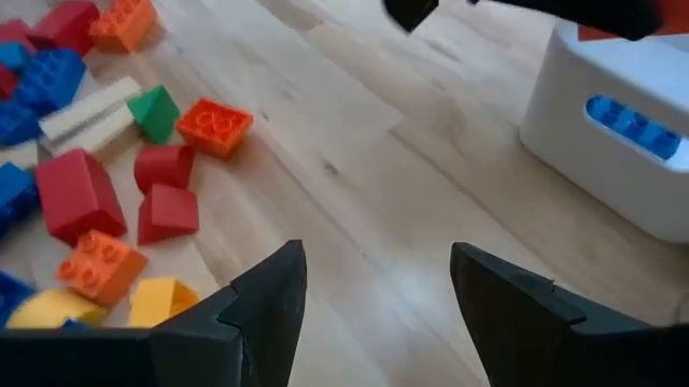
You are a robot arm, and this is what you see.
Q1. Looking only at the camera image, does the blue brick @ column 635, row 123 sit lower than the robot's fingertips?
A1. No.

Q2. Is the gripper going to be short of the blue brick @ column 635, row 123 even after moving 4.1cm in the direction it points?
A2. Yes.

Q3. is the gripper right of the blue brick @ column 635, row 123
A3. No.

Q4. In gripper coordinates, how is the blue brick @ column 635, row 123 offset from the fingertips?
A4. 13.5cm right, 2.8cm up, 8.4cm forward.

